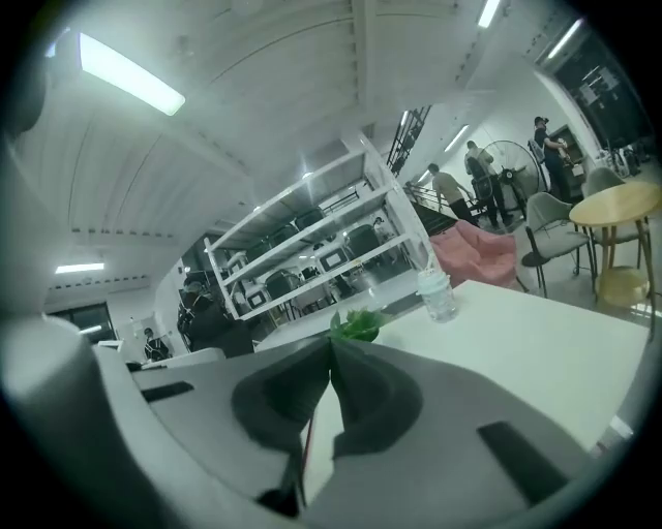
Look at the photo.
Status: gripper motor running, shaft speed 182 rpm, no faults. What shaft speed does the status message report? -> The reported shaft speed is 182 rpm.
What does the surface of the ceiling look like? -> It is pale and has long raised ridges running across it.
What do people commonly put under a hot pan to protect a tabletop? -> A trivet
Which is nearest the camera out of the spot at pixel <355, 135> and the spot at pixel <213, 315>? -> the spot at pixel <213, 315>
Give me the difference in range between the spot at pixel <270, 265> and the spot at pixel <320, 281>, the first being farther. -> about 0.44 m
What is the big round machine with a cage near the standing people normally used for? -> Blowing air to cool a space
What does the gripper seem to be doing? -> It seems to be reaching toward or handling a leafy green item at the white table.
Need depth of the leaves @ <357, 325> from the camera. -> about 0.43 m
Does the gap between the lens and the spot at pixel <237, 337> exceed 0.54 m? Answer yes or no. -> yes
